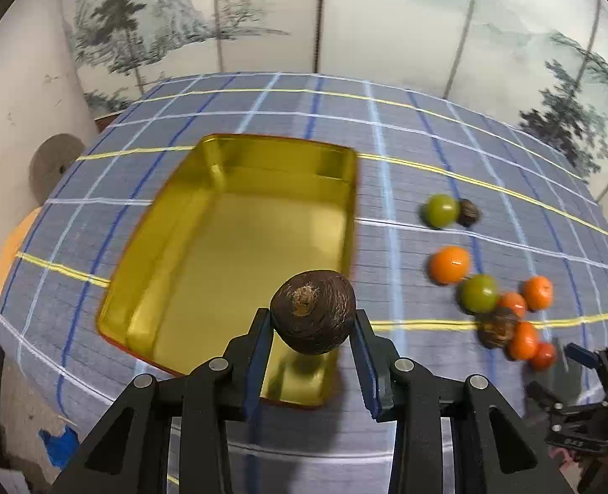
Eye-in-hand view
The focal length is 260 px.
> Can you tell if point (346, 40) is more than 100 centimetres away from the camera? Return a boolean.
False
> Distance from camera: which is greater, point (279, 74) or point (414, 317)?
Point (279, 74).
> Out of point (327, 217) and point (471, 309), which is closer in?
Point (471, 309).
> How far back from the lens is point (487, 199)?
About 29.2 centimetres.
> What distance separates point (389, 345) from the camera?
About 8.6 centimetres.
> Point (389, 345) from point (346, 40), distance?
About 92.6 centimetres.
